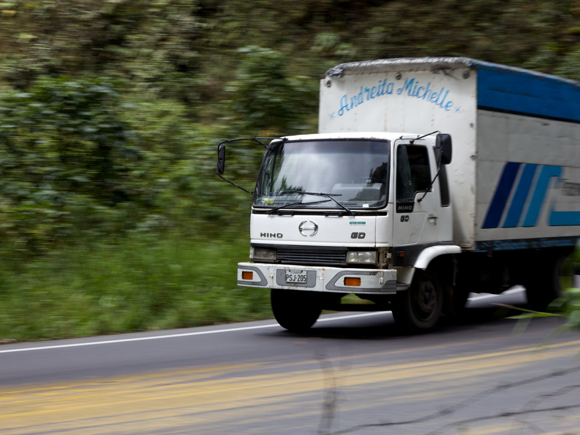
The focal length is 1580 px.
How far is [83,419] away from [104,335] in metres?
8.06

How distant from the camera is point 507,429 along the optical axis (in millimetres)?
9930

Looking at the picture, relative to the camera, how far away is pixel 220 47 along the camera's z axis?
43.7 metres

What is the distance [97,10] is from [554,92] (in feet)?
72.2

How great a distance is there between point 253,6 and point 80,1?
18.0 feet

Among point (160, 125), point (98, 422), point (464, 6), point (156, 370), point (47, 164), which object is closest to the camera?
point (98, 422)

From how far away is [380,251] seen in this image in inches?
670

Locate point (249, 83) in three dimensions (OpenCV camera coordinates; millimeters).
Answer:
(-875, -2858, 33906)

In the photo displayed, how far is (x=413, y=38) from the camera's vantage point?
45.4 m

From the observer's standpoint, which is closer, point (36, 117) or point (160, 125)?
point (36, 117)

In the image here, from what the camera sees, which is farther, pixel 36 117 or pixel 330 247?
pixel 36 117

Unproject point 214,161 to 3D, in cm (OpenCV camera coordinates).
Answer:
(-152, -112, 3173)

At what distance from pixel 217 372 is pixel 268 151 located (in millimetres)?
5354

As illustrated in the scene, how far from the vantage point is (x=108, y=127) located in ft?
93.4

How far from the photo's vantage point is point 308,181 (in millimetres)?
17859

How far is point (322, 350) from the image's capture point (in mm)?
16516

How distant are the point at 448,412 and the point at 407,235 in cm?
684

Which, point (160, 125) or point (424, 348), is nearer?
point (424, 348)

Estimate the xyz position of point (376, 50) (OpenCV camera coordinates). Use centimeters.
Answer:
(244, -470, 4459)

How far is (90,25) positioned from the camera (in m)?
41.7

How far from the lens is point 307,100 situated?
3513 centimetres

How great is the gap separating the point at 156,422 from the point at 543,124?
12.2 metres

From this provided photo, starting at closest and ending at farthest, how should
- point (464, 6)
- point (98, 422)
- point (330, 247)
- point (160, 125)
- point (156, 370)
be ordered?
point (98, 422), point (156, 370), point (330, 247), point (160, 125), point (464, 6)
